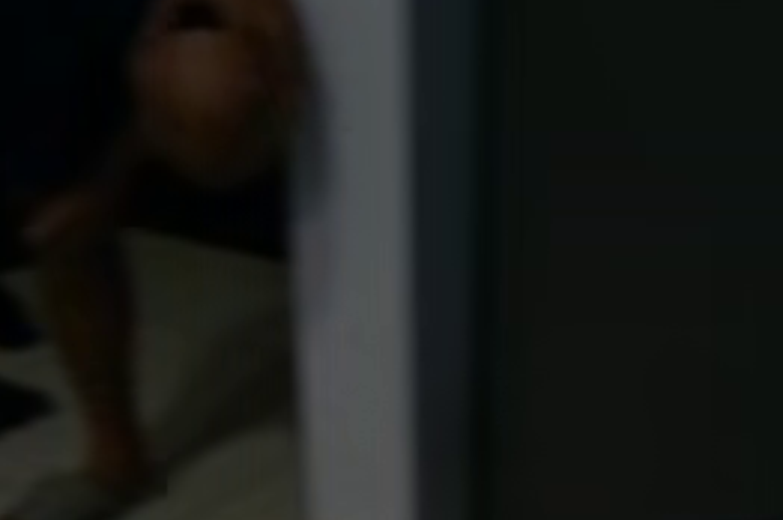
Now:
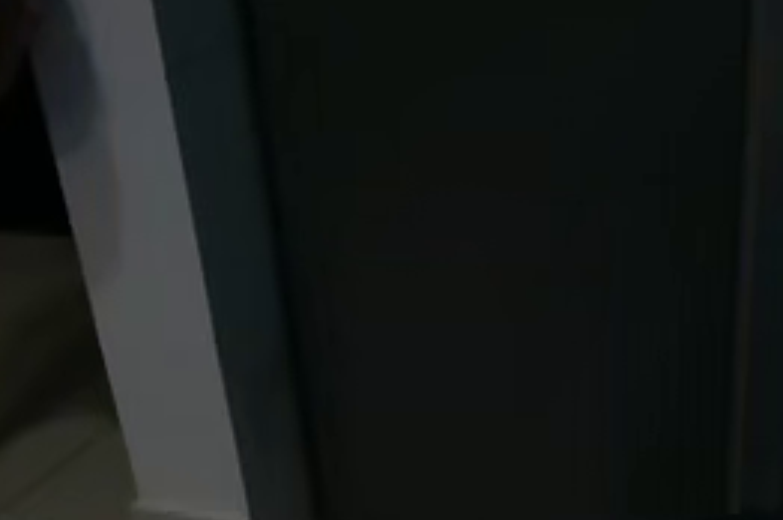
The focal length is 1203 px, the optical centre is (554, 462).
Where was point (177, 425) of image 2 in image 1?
[359, 480]
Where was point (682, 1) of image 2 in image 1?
out of view
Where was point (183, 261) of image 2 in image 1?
[391, 333]
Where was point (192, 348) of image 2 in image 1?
[386, 412]
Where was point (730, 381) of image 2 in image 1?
out of view
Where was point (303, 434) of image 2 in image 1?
[472, 502]
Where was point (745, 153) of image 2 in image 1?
out of view
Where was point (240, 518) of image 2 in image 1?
out of view
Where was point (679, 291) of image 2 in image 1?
out of view
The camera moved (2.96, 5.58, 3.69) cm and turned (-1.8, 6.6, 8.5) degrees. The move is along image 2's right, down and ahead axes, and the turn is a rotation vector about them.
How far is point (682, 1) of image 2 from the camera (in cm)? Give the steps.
Match in image 1: out of view, so can't triangulate
Depth ~ 95.3 cm
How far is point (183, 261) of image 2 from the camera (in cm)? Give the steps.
Match in image 1: (391, 333)
Lens distortion: small
Corrected for the turn = (391, 333) rotated by (1.8, -6.6, -8.5) degrees = (226, 328)
Disparity in y = 328 - 261 = 67 px
Pixels from centre = 328 - 462 = -134 px
Depth = (focal length * move down - pixels from centre * move ahead) / disparity = (1203 * 5.58 - (-134) * 3.69) / 67 = (6712.74 - (-494.46)) / 67 = 7207.2 / 67 = 107.6 cm
